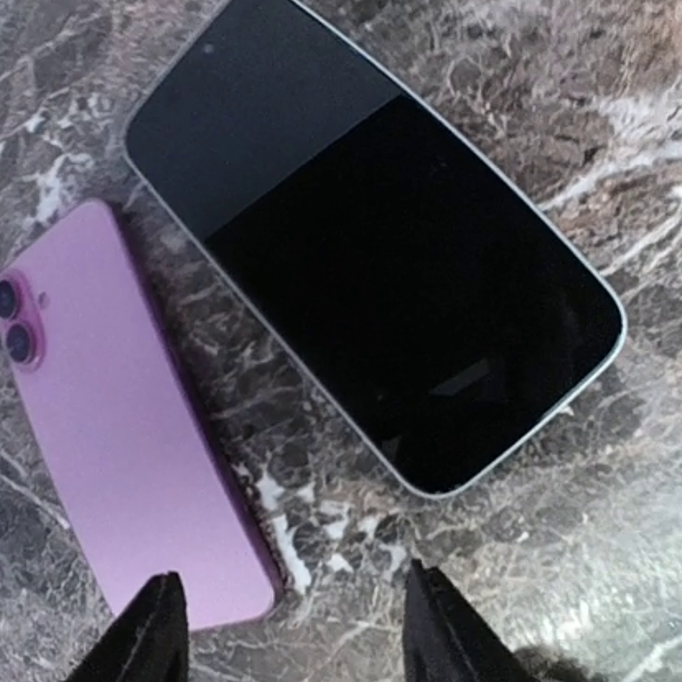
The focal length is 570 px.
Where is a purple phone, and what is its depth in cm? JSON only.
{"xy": [152, 501], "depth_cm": 16.6}
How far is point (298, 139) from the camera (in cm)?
14.8
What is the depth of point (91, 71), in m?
0.190
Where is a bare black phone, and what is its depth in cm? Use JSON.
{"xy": [407, 275], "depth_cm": 13.7}
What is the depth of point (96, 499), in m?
0.176
